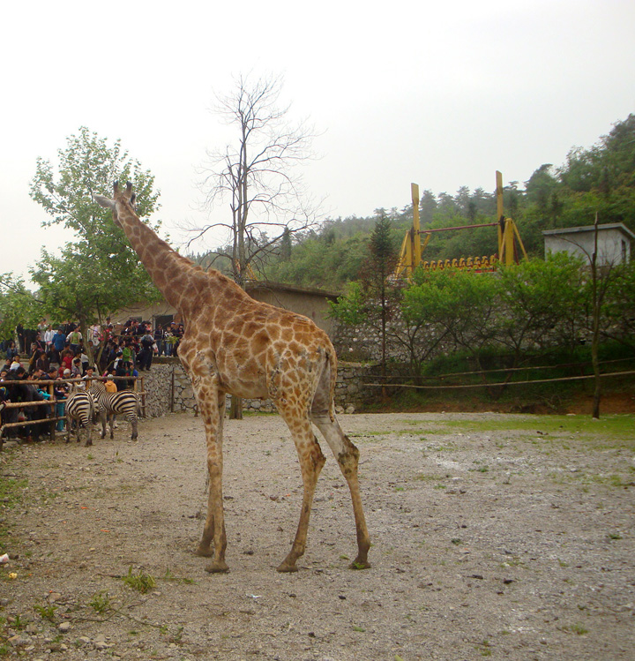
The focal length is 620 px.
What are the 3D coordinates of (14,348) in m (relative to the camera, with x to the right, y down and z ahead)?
(-11.43, 0.67, 23.48)

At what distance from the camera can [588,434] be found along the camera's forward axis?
13180 millimetres

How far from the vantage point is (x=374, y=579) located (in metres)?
4.98

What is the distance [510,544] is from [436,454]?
4890 millimetres

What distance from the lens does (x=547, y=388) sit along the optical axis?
853 inches

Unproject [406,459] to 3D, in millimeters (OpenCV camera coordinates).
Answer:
(1453, 2111, 10203)

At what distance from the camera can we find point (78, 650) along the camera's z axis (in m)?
3.66

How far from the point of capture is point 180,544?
19.3 feet

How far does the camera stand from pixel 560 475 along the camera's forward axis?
28.8ft

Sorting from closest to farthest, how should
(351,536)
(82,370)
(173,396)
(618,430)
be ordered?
(351,536), (618,430), (82,370), (173,396)

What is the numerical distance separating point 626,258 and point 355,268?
24120 mm

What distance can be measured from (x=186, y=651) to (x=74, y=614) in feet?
3.16

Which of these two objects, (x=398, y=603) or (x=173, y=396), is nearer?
(x=398, y=603)

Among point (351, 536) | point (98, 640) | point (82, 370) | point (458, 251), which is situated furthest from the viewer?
point (458, 251)

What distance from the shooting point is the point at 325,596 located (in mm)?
4625

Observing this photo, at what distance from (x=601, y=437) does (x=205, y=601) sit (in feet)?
34.3

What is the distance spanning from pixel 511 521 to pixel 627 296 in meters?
17.1

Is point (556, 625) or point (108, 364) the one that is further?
point (108, 364)

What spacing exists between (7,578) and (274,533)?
8.21 ft

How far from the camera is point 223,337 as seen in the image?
580 centimetres

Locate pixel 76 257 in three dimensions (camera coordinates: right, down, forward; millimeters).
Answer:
(-7187, -2181, 18547)

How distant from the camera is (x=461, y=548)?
5.75 m

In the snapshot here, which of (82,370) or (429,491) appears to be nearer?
(429,491)
